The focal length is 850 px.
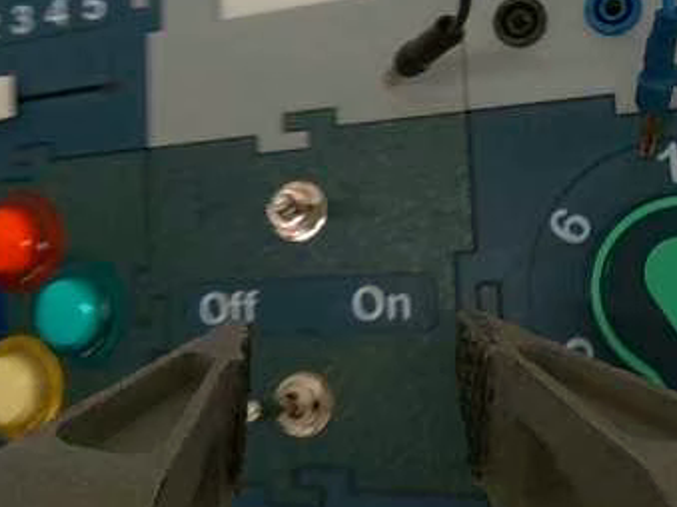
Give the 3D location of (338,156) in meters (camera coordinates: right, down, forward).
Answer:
(0.000, -0.028, 0.239)

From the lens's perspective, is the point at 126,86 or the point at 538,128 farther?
the point at 126,86

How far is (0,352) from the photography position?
27.1 centimetres

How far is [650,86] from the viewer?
0.19 m

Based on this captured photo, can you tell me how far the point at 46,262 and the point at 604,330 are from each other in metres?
0.17

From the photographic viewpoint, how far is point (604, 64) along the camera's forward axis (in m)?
0.21

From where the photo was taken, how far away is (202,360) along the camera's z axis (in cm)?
11.9

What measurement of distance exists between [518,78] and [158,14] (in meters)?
0.12

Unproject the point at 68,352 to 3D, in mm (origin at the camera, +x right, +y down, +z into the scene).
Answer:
(-83, 30, 260)

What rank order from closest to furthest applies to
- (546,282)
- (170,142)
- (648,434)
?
(648,434) < (546,282) < (170,142)

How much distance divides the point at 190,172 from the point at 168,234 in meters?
0.02

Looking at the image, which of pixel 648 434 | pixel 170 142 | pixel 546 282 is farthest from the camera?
pixel 170 142

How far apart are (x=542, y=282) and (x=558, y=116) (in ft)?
0.14

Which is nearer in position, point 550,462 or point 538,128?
point 550,462

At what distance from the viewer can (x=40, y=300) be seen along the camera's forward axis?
0.26 m

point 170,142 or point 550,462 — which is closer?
point 550,462

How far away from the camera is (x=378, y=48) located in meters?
0.24

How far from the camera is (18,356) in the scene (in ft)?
0.87

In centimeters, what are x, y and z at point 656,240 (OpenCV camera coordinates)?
(7.1, -0.3, 19.2)

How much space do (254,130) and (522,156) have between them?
0.256 ft

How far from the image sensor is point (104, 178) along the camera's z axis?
26.5 cm

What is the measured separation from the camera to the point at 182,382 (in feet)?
0.36

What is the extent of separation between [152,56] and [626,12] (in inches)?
5.49
